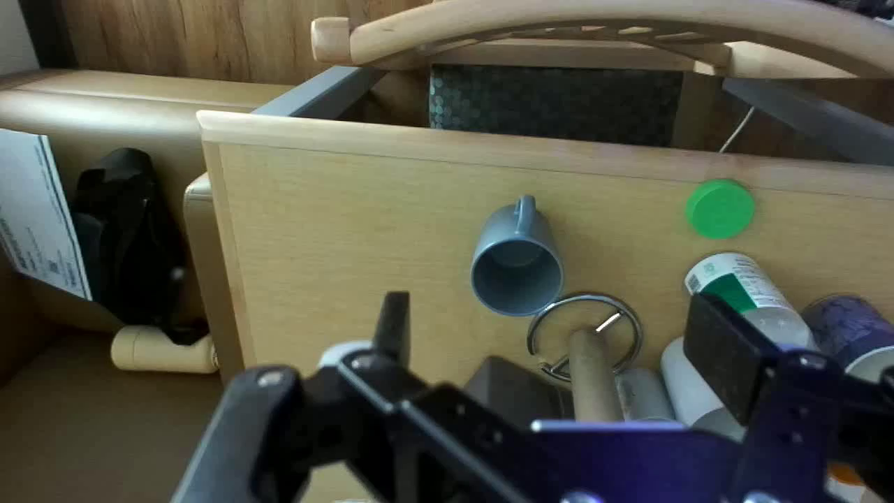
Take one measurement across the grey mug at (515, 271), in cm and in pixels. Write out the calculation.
True size ≈ 11.2 cm
Edge pixels: (494, 212), (531, 315)
Size in the image = √((531 − 494)² + (315 − 212)²) = 109 px
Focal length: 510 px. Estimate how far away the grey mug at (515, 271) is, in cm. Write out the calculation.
Distance = focal length × true size / size in the image = 510 × 11.2 / 109 = 52.4 cm
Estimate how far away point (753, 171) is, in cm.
50.8
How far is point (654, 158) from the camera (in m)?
0.512
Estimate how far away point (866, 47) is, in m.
0.353
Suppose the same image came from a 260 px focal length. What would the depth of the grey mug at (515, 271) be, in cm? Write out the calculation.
Distance = focal length × true size / size in the image = 260 × 11.2 / 109 = 26.7 cm
